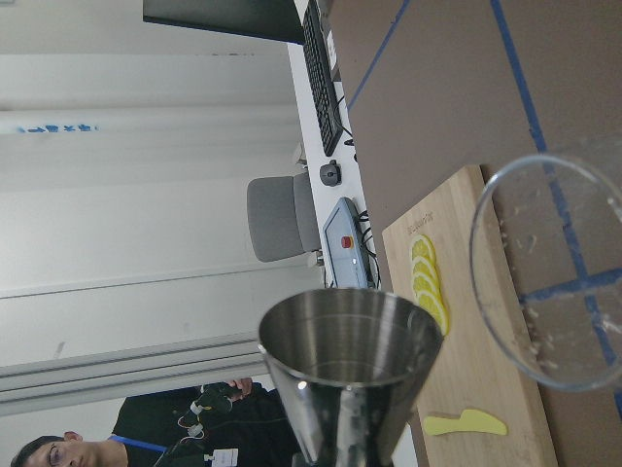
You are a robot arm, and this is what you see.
<question>Work out how far the spot at (385, 127) is from the camera's viewpoint.
[1] 7 cm [2] 32 cm [3] 67 cm [4] 15 cm</question>
<answer>3</answer>
<question>When you look at this picture and think about how far things are from the camera, which would you say is nearer, the spot at (372, 228) or the spot at (465, 91)?
[1] the spot at (465, 91) [2] the spot at (372, 228)</question>
<answer>1</answer>
<question>how far away is the spot at (352, 274) from the camera in this shot
[1] 23 cm [2] 11 cm [3] 51 cm [4] 111 cm</question>
<answer>4</answer>
<question>Camera-to-spot at (236, 88) range?
[1] 177 cm [2] 250 cm</question>
<answer>2</answer>
<question>Given 400 cm, is the spot at (43, 232) nearer the camera than that?
[1] Yes [2] No</question>
<answer>1</answer>
<question>What is the distance between the camera and the spot at (21, 304)?
[1] 125 cm [2] 236 cm</question>
<answer>2</answer>
